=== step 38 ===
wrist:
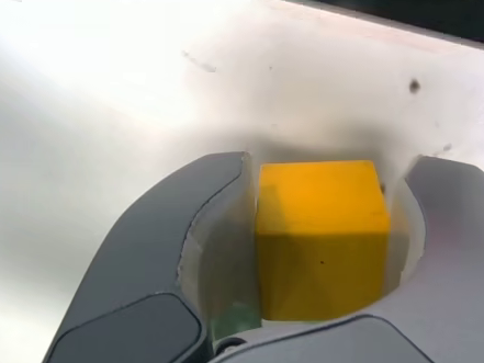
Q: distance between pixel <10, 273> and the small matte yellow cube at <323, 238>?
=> ~225 mm.
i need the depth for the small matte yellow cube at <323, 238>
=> ~127 mm.
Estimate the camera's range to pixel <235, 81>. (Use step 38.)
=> ~191 mm.
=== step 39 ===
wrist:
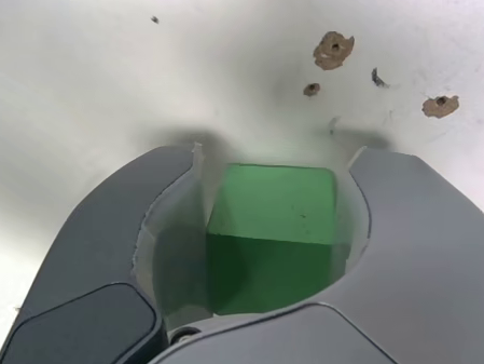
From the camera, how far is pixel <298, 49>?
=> ~137 mm.
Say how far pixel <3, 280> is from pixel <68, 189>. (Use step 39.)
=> ~95 mm.
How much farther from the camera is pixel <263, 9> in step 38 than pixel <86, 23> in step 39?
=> 35 mm.
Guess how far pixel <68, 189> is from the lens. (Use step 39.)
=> ~185 mm.
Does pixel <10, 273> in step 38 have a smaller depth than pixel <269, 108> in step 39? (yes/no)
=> No.
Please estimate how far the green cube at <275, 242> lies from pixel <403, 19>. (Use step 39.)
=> ~76 mm.
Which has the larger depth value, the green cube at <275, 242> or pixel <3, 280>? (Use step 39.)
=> Pixel <3, 280>.
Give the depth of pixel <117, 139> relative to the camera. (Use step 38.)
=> ~212 mm.
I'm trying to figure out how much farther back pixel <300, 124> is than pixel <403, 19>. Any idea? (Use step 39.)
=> ~24 mm.
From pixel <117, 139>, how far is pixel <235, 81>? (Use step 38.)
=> ~67 mm.
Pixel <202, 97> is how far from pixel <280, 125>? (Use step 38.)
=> ~38 mm.
